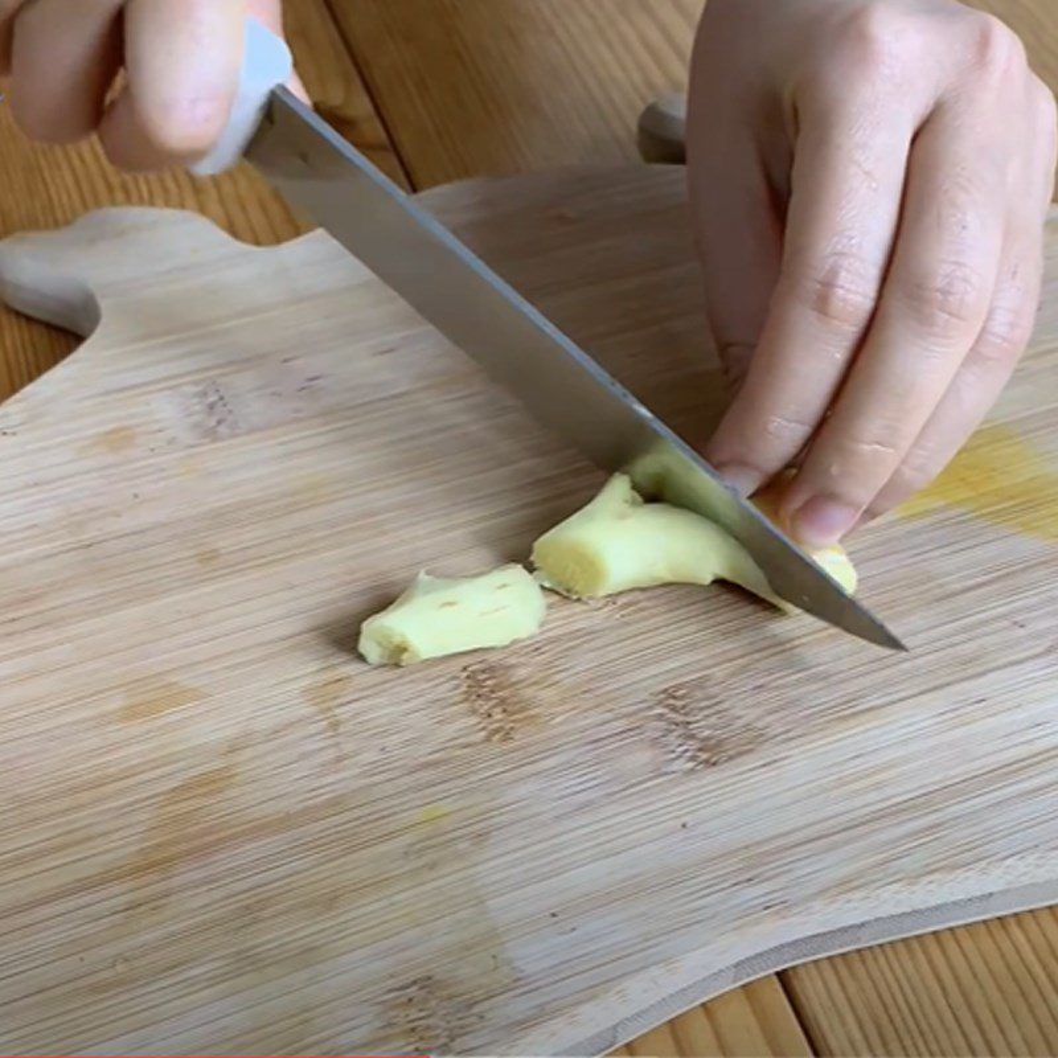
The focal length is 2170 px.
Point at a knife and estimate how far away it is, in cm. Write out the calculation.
Pixel: (500, 322)
Edge pixels: (236, 99), (902, 644)
Apparent span = √((902 - 236)² + (644 - 99)²) = 861 px
Real span ≈ 18.0 cm
Distance = focal length · real span / apparent span = 2170 · 18.0 / 861 = 45.4 cm
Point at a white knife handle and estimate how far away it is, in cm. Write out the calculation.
Pixel: (249, 97)
Edge pixels: (212, 175), (274, 33)
Apparent span = √((274 - 212)² + (175 - 33)²) = 155 px
Real span ≈ 3.1 cm
Distance = focal length · real span / apparent span = 2170 · 3.1 / 155 = 43.4 cm
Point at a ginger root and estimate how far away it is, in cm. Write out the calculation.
Pixel: (651, 550)
Edge pixels: (537, 542), (852, 566)
Apparent span = √((852 - 537)² + (566 - 542)²) = 316 px
Real span ≈ 6.7 cm
Distance = focal length · real span / apparent span = 2170 · 6.7 / 316 = 46.0 cm
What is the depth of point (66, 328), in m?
0.529
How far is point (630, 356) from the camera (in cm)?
51.0
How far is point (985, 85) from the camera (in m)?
0.462
